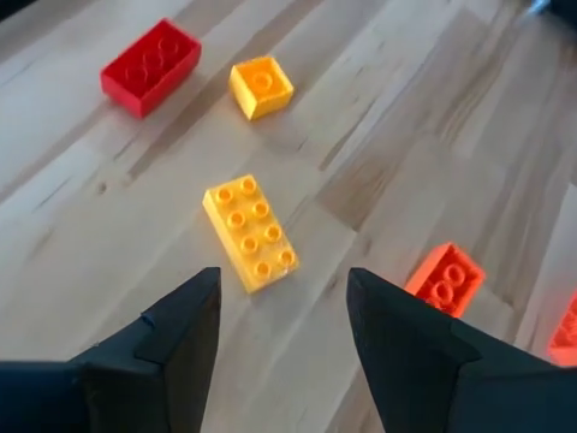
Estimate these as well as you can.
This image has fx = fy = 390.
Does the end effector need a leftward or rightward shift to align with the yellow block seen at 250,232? Left.
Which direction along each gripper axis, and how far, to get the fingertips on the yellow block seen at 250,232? Left by 0.013 m, down by 0.030 m, forward by 0.116 m.
